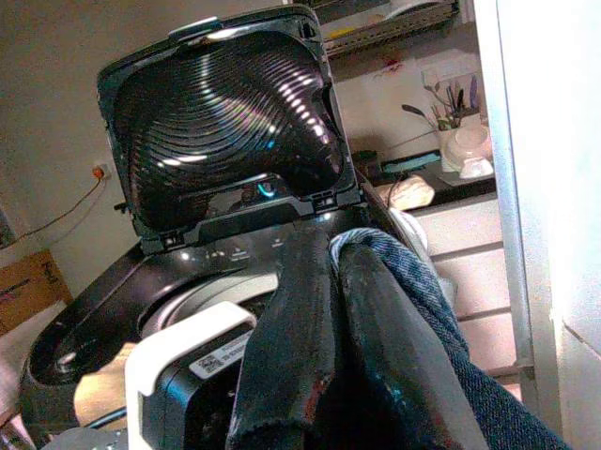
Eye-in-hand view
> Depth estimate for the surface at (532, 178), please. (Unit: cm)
The surface at (532, 178) sits about 30.1 centimetres away.
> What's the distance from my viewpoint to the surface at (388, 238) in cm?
Close to 10.1 centimetres.
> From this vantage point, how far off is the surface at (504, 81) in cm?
I'd estimate 28.7 centimetres.
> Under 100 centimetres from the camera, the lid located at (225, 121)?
Yes
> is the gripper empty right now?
no, it's got some blue denim fabric in it.
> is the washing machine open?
yes, its lid is standing up.
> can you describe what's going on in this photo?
a gripper with dark fingers is holding some blue denim fabric over a top-loading washing machine whose lid is open. behind it there's a counter with utensils standing in a holder, some white drawer-like panels below, and a shelf up on the wall. a cardboard box sits off to the left, and a white door frame or panel edge runs down the right.
